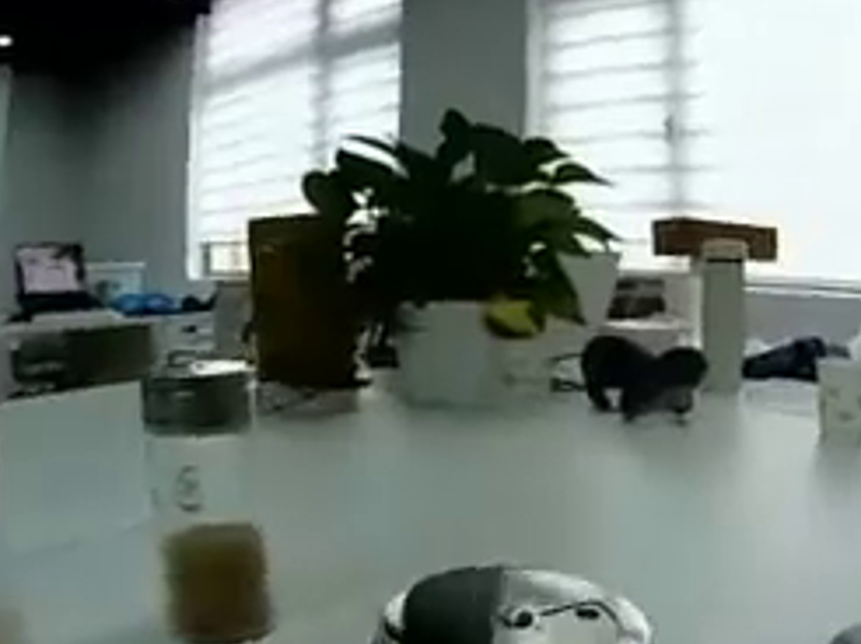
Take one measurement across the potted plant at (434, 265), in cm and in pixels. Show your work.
Physical size ≈ 30.0 cm
Endpoints: (354, 300), (580, 205)
Size in the image = √((580 - 354)² + (300 - 205)²) = 245 px
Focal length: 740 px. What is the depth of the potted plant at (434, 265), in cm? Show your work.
Distance from the camera = focal length × physical size / size in the image = 740 × 30.0 / 245 = 90.6 cm
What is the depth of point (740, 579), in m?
0.39
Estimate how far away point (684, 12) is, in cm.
224.1
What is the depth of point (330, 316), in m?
0.99
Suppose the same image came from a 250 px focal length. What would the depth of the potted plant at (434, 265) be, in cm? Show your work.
Distance from the camera = focal length × physical size / size in the image = 250 × 30.0 / 245 = 30.6 cm
